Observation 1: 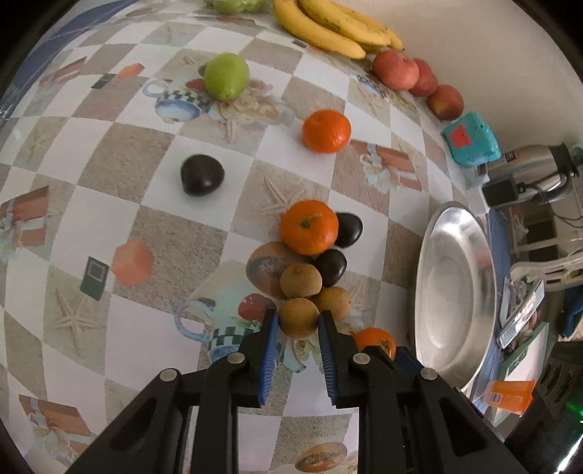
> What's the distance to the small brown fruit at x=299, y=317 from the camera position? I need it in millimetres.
Relative to the camera, the small brown fruit at x=299, y=317 sits at a depth of 123 millimetres.
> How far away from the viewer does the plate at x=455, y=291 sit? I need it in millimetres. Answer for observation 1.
Looking through the camera, the plate at x=455, y=291 is about 237 millimetres away.
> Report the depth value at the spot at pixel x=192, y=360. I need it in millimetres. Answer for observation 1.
The z-distance from the camera to the spot at pixel x=192, y=360 is 121 millimetres.
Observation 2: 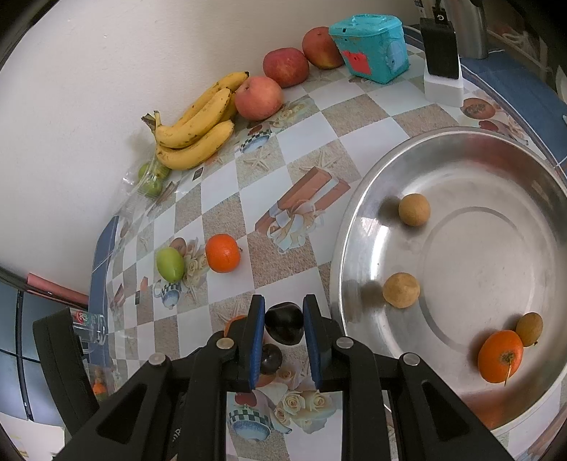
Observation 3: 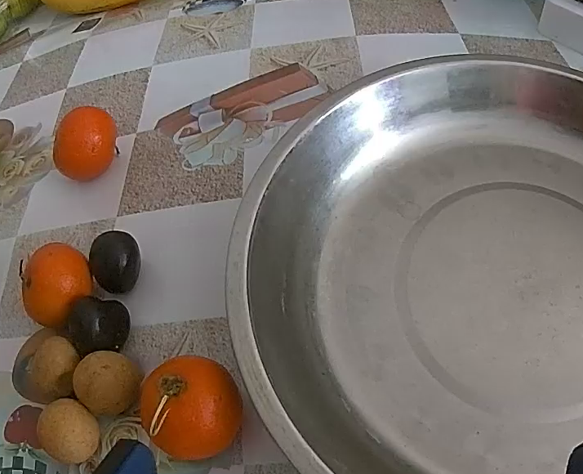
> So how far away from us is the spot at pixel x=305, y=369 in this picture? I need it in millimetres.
Along the camera's viewing axis, the spot at pixel x=305, y=369 is 167 millimetres out.
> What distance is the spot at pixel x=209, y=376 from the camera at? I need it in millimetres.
The camera sees the spot at pixel x=209, y=376 at a depth of 161 millimetres.
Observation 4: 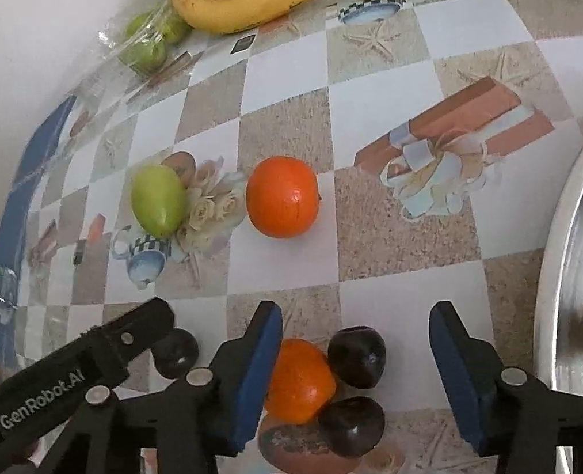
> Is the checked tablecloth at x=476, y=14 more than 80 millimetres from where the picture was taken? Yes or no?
yes
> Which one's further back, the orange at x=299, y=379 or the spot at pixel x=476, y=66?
Of the orange at x=299, y=379 and the spot at pixel x=476, y=66, the one sitting further away is the spot at pixel x=476, y=66.
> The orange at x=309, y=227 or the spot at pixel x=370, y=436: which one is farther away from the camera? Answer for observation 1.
Of the pair the orange at x=309, y=227 and the spot at pixel x=370, y=436, the one farther out is the orange at x=309, y=227.
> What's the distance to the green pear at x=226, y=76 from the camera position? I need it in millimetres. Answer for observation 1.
The camera is separated from the green pear at x=226, y=76 by 125 millimetres.
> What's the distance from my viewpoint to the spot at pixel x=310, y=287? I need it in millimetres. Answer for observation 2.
From the look of it, the spot at pixel x=310, y=287 is 182 millimetres from the camera.
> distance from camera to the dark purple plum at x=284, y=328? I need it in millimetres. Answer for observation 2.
Looking through the camera, the dark purple plum at x=284, y=328 is about 112 millimetres away.
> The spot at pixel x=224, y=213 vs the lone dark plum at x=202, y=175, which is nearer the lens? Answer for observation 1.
From the camera's viewpoint, the closer of the spot at pixel x=224, y=213 and the lone dark plum at x=202, y=175 is the lone dark plum at x=202, y=175.
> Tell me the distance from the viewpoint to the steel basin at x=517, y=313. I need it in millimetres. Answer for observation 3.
Measured from the camera, the steel basin at x=517, y=313 is 186 millimetres away.
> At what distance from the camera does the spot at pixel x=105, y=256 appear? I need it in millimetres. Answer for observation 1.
The distance from the camera to the spot at pixel x=105, y=256 is 107 millimetres.
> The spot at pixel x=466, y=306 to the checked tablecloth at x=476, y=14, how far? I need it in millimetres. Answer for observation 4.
Between the spot at pixel x=466, y=306 and the checked tablecloth at x=476, y=14, the distance is 186 millimetres.
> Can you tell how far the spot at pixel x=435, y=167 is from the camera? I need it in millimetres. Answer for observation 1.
The image puts the spot at pixel x=435, y=167 at a depth of 253 millimetres.
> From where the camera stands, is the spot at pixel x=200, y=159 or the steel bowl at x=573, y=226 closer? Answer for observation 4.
When the spot at pixel x=200, y=159 and the steel bowl at x=573, y=226 are compared by distance to the camera, the closer is the steel bowl at x=573, y=226.
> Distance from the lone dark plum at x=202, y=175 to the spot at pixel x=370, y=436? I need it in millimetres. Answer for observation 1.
Straight-line distance, the spot at pixel x=370, y=436 to the lone dark plum at x=202, y=175: 146 millimetres.
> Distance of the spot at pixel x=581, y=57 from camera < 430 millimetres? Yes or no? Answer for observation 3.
yes
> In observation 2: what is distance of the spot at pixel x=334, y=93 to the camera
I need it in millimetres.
The distance between the lens and the spot at pixel x=334, y=93 is 255 millimetres.
